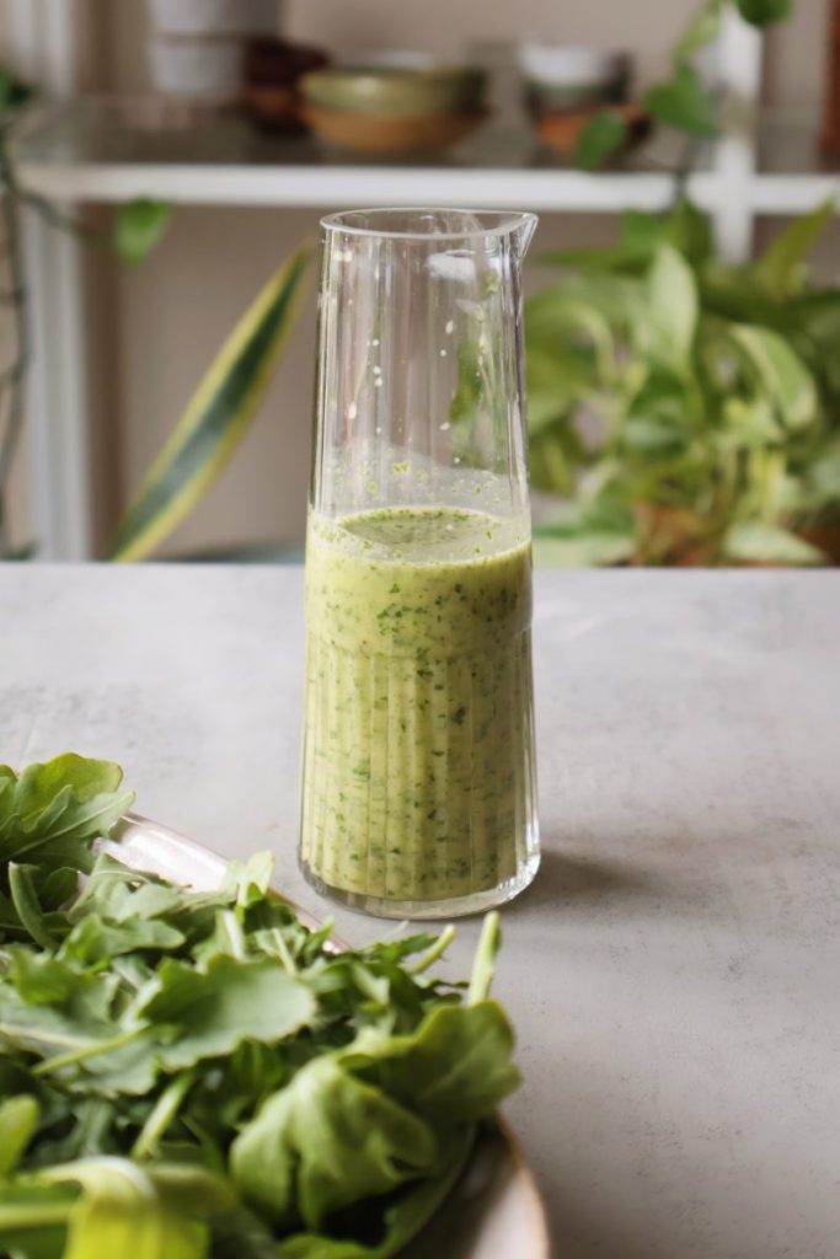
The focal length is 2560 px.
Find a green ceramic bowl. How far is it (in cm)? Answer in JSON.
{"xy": [397, 91], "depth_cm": 181.7}
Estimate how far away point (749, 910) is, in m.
1.062
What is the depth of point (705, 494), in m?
1.717
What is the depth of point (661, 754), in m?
1.145
